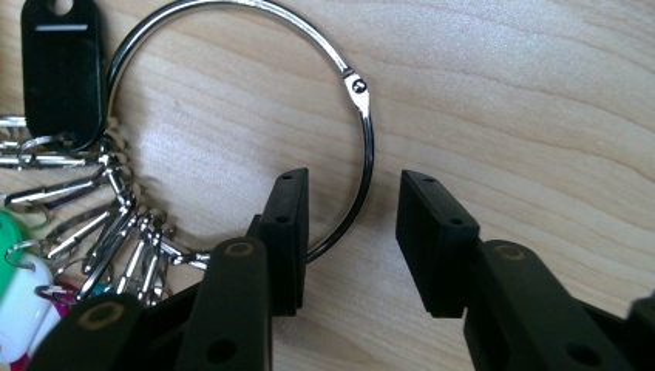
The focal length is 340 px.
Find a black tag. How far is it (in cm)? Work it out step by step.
Position in the image: (62, 37)
Edge pixels: (23, 76), (102, 73)
Span in pixels = √((102 - 23)² + (76 - 73)²) = 79 px
Physical span ≈ 2.1 cm
Depth = focal length · physical span / span in pixels = 340 · 2.1 / 79 = 9.0 cm
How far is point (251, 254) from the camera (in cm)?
6.7
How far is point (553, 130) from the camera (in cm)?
10.8
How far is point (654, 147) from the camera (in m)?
0.110
